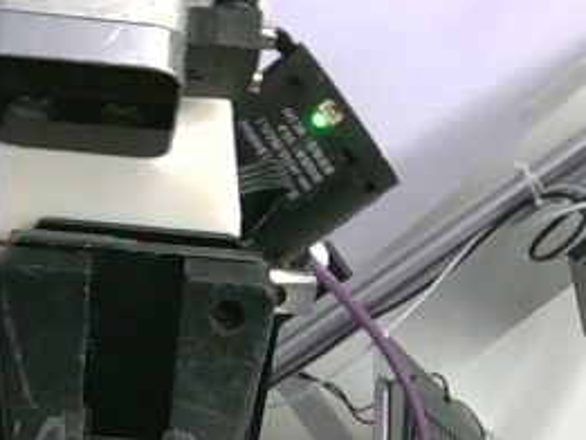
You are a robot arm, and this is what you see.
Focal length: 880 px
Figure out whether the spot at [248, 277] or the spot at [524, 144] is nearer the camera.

The spot at [248, 277].

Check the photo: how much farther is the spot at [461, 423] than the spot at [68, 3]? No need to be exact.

0.67m.

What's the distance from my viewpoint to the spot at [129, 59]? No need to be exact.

0.17m.

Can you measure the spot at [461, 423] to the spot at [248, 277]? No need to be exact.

0.70m.

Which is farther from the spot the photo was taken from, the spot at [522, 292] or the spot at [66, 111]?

The spot at [522, 292].

